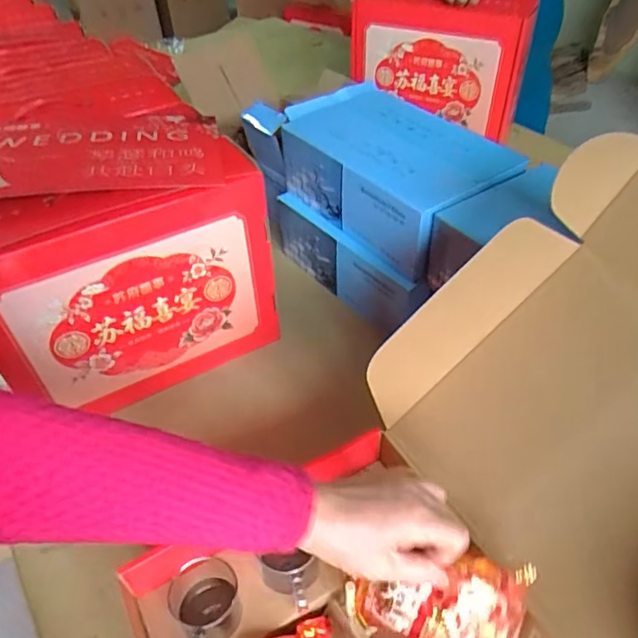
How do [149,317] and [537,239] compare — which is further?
[149,317]

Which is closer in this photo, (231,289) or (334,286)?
(231,289)

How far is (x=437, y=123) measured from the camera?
77.2cm

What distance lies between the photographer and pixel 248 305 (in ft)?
2.350

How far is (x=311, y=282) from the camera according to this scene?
34.07 inches

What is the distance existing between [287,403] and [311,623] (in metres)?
0.303

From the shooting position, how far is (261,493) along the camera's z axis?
367 mm

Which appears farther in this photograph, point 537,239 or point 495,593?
point 537,239

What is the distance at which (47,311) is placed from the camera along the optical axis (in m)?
0.576

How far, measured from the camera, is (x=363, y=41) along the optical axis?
111.8cm

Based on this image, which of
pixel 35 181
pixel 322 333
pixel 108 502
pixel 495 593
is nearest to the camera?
pixel 108 502

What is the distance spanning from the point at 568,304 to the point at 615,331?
0.047m

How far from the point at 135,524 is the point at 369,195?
0.485 m

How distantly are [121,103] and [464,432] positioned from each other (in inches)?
24.00

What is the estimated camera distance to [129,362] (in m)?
0.667

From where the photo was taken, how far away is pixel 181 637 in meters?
0.475

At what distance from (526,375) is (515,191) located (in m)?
0.248

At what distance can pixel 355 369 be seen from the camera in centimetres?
74.8

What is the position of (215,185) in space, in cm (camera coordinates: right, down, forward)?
(-11.0, -14.1, 57.6)

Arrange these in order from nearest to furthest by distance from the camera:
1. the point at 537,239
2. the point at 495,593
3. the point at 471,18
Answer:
the point at 495,593 → the point at 537,239 → the point at 471,18

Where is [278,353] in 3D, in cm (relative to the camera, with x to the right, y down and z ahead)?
(-5.8, 5.0, 78.9)

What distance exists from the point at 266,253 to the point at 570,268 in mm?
351

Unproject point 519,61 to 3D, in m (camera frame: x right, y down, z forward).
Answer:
(0.372, -0.479, 1.017)
